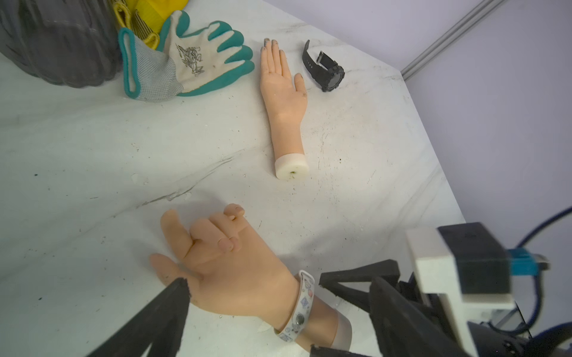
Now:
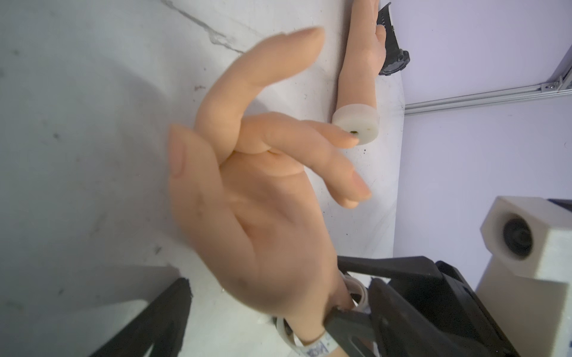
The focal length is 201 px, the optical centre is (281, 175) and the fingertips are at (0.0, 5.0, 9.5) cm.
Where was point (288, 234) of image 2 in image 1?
[226, 271]
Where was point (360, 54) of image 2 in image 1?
[275, 119]
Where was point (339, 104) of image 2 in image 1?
[275, 160]
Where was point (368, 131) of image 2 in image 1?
[298, 169]
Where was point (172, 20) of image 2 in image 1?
[147, 208]
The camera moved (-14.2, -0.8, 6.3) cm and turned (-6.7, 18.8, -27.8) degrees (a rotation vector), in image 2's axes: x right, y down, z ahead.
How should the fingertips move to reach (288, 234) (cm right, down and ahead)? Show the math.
Same point in image 1: (226, 271)
Lens distortion: small
Without the rotation = (226, 271) rotated by (6.7, -18.8, 27.8) degrees = (110, 201)
Disparity in x = 110 - 288 = -178 px
Pixels from centre = 110 - 281 = -171 px
Depth = (focal length · move right - pixels from centre · move ahead) / disparity = (201 · (-14.2) - (-171) · 6.3) / (-178) = (-2854.2 - (-1077.3)) / (-178) = -1776.9 / (-178) = 10.0 cm
Right of the camera ≈ 0.3 cm
Down from the camera ≈ 2.7 cm
Offset = (right, down, depth) - fingertips = (0.3, 2.7, 10.0) - (0.0, 5.0, 9.5) = (0.3, -2.3, 0.5) cm
If I closed now, would that point be between the fingertips? no
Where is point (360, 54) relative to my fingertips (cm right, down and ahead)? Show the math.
Same point in image 1: (275, 119)
Lens distortion: small
Without the rotation = (275, 119) rotated by (6.7, -18.8, 27.8) degrees = (243, 78)
Disparity in x = 243 - 360 = -117 px
Pixels from centre = 243 - 281 = -38 px
Depth = (focal length · move right - pixels from centre · move ahead) / disparity = (201 · (-14.2) - (-38) · 6.3) / (-117) = (-2854.2 - (-239.4)) / (-117) = -2614.8 / (-117) = 22.3 cm
Right of the camera ≈ 8.7 cm
Down from the camera ≈ -12.6 cm
Offset = (right, down, depth) - fingertips = (8.7, -12.6, 22.3) - (0.0, 5.0, 9.5) = (8.7, -17.6, 12.8) cm
If I closed now, would that point be between the fingertips? no
